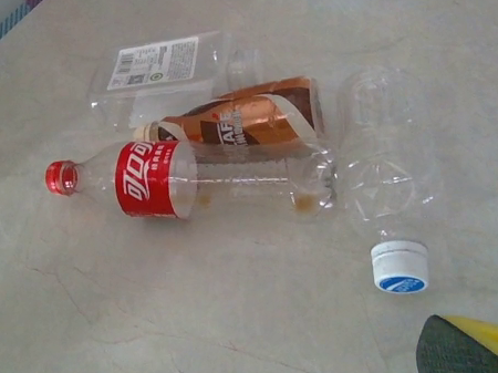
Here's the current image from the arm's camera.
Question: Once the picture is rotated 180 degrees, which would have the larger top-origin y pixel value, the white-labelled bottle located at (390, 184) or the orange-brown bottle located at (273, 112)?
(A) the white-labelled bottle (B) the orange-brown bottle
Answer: B

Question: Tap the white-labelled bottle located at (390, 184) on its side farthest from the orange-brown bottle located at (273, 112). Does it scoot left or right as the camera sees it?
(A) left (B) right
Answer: A

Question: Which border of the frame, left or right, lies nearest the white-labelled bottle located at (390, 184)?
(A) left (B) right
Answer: B

